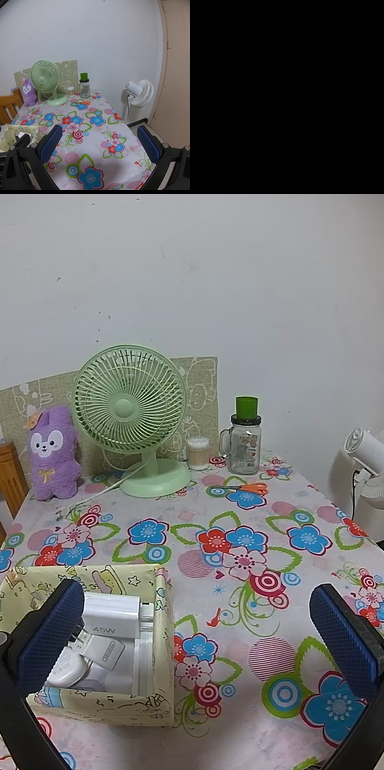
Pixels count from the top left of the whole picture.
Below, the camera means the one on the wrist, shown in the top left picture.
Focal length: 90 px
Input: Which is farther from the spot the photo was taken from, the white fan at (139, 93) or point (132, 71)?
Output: point (132, 71)
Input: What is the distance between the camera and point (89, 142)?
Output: 32.9 cm
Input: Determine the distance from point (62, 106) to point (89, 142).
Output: 34.3 cm
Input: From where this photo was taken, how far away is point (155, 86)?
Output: 104.3 cm
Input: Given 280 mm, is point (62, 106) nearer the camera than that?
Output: nope
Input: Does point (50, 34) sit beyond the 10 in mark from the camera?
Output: yep
